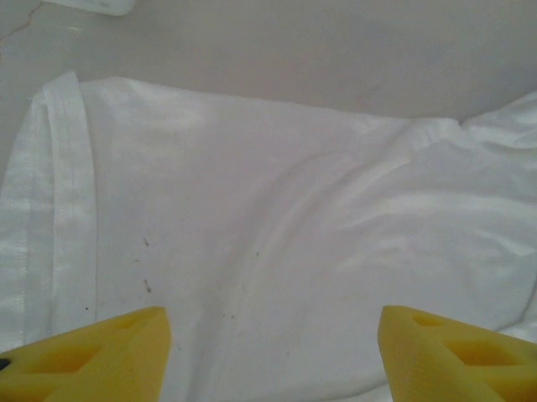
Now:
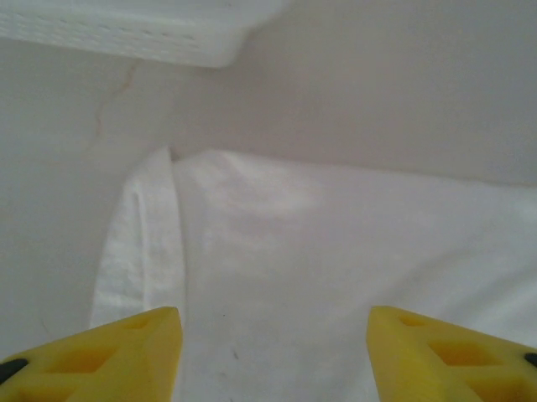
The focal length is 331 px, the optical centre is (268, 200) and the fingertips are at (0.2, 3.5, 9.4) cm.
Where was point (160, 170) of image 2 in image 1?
[68, 86]
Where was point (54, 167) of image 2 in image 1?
out of view
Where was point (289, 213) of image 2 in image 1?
[187, 129]
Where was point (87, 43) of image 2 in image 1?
out of view
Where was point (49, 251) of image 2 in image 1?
out of view
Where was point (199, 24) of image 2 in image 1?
out of view
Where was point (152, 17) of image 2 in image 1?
out of view
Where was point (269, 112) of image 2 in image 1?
[164, 52]
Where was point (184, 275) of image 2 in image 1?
[93, 176]
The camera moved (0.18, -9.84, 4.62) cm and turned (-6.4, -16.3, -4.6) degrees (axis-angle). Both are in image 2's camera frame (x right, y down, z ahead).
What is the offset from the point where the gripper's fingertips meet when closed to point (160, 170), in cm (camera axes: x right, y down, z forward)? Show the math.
Same point in image 1: (68, 86)
Lens distortion: small
Corrected for the turn = (68, 86) rotated by (6.4, 16.3, 4.6) degrees = (184, 47)
Shift in y = 47 − 170 = -123 px
Pixels from centre = 47 − 200 = -153 px
Depth = (focal length × move down − pixels from centre × move ahead) / shift = (331 × (-9.84) − (-153) × 4.62) / (-123) = (-3257.04 − (-706.86)) / (-123) = -2550.18 / (-123) = 20.7 cm
Right of the camera = (x − centre x) × depth / focal length = (160 − 268) × 20.7 / 331 = -6.8 cm
Down from the camera = (y − centre y) × depth / focal length = (170 − 200) × 20.7 / 331 = -1.9 cm
From the fingertips = (right, down, depth) − fingertips = (-6.8, -1.9, 20.7) − (0.2, 3.5, 9.4) = (-7.0, -5.4, 11.3) cm
Between the fingers? no
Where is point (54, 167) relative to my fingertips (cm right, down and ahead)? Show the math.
Same point in image 1: out of view, so can't triangulate
Depth ≈ 21.4 cm
Right of the camera ≈ -14.0 cm
Down from the camera ≈ -2.2 cm
From the fingertips = (right, down, depth) − fingertips = (-14.0, -2.2, 21.4) − (0.2, 3.5, 9.4) = (-14.2, -5.7, 12.0) cm
Between the fingers? no
